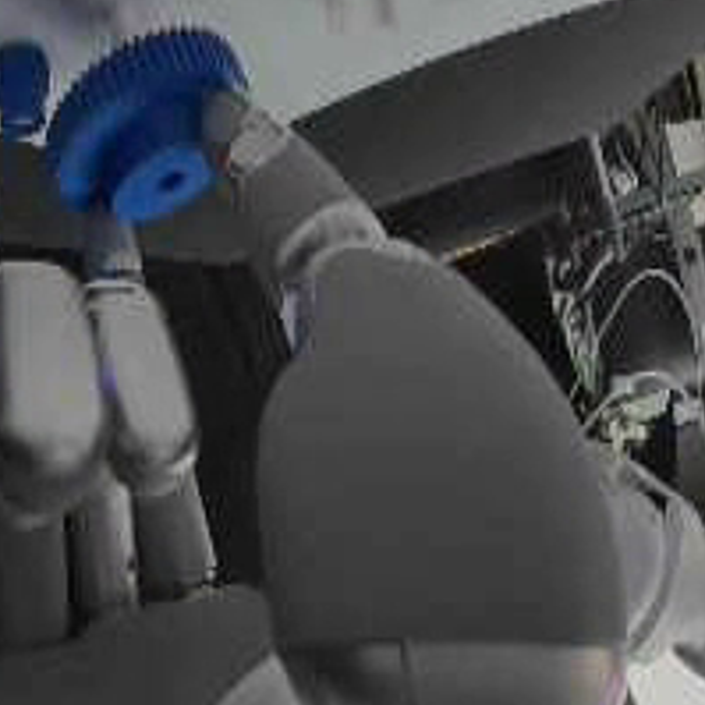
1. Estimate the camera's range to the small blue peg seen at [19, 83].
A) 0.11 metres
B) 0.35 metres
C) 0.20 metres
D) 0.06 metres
A
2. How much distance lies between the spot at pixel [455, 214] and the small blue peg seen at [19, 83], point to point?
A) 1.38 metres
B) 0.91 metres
A
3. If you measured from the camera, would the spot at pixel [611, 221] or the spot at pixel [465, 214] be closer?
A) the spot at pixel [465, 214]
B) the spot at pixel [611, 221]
B
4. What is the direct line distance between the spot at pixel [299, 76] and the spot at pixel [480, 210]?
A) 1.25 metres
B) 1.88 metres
A
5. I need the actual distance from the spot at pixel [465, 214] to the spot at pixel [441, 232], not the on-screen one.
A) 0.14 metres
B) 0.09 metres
B
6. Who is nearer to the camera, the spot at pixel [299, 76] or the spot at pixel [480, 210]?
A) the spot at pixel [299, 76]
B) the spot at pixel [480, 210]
A
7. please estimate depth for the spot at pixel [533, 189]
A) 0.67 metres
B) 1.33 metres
B
